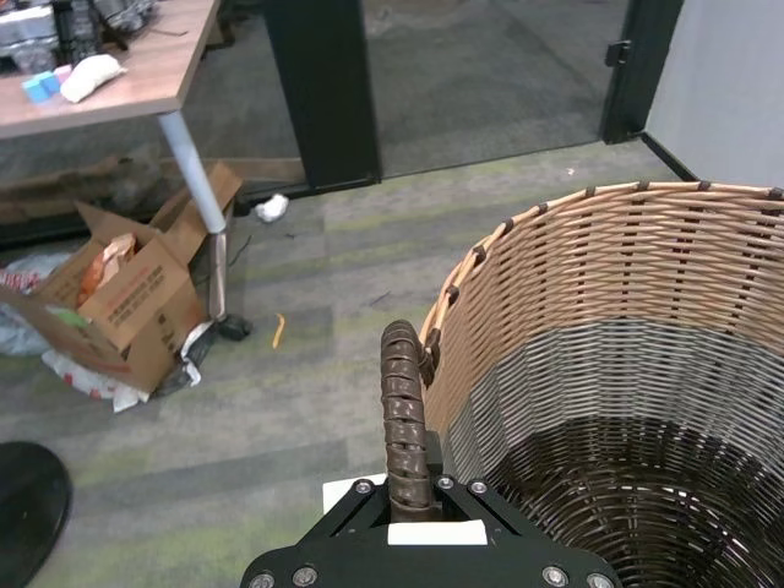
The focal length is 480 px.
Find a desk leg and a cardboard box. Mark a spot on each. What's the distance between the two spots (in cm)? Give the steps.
Desk leg: at (235, 327), depth ≈ 136.5 cm
Cardboard box: at (126, 333), depth ≈ 115.3 cm
Gap across the image ≈ 19.8 cm
Depth gap = 136.5 - 115.3 = 21.2 cm
Distance = √(gap across the image² + depth gap²) = √(19.8² + 21.2²) = 29.0 cm
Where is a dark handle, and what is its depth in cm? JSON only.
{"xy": [412, 501], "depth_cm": 12.3}
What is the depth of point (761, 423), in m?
0.30
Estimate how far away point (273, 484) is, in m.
1.11
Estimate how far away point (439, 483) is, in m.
0.14
